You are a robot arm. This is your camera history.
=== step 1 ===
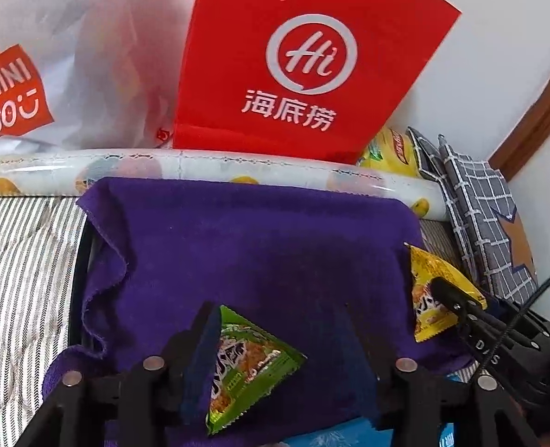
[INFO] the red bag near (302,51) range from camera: 23 centimeters.
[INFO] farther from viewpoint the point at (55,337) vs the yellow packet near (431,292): The yellow packet near (431,292).
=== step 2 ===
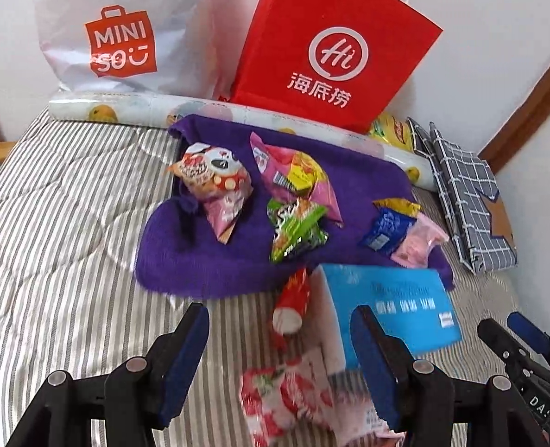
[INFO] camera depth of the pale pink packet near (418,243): 33 centimeters.
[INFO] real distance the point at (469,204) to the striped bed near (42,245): 66 centimeters.
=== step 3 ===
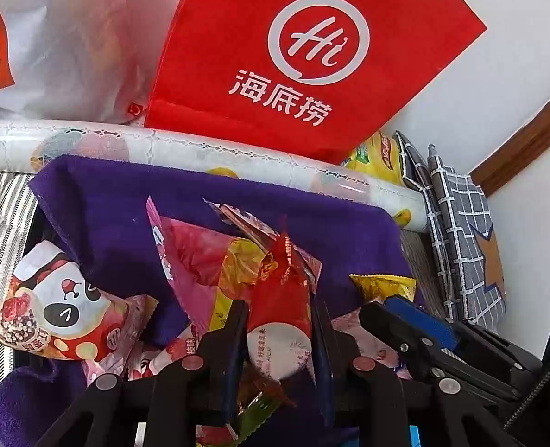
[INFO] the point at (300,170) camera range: 26 centimeters.
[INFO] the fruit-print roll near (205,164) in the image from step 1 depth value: 25 centimeters.
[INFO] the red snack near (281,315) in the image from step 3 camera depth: 9 centimeters.
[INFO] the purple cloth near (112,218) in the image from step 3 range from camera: 19 centimeters.
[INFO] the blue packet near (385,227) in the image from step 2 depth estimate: 31 centimeters.
